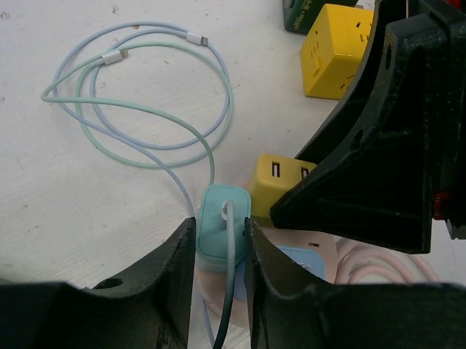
If the picture were gradually cropped from its left side, which of the yellow cube at pixel x=333, y=46 or the teal plug at pixel x=211, y=234 would survive longer? the yellow cube
Scanning the photo bottom row first and moving up, which gets encountered earlier, the yellow cube at pixel x=333, y=46 or the teal plug at pixel x=211, y=234? the teal plug
If the camera's far clipping plane were pulled steadily inward, which of the teal plug at pixel x=211, y=234 or the yellow cube at pixel x=333, y=46 would get clipped first? the yellow cube
Suppose a pointer is wrongly resting on the yellow cube at pixel x=333, y=46 instead of the teal plug at pixel x=211, y=234. To fix it, should it slide left or right in the picture? left
